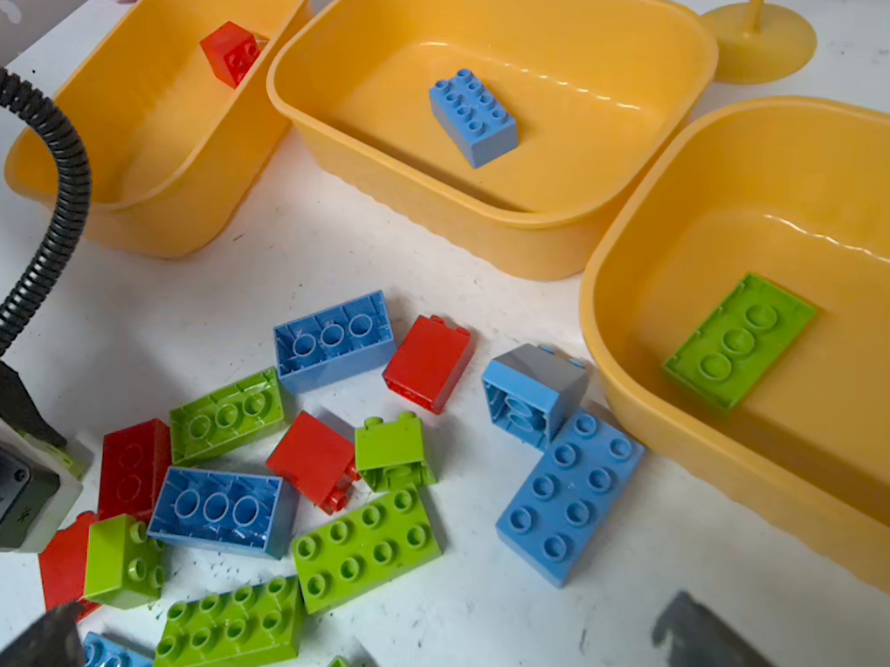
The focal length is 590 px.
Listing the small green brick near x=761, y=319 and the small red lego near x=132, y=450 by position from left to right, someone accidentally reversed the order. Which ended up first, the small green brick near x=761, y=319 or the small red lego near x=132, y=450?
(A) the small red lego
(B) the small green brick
B
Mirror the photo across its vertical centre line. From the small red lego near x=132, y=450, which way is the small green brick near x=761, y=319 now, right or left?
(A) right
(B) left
B
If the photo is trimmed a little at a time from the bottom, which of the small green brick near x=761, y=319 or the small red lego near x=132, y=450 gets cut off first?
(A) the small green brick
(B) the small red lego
B
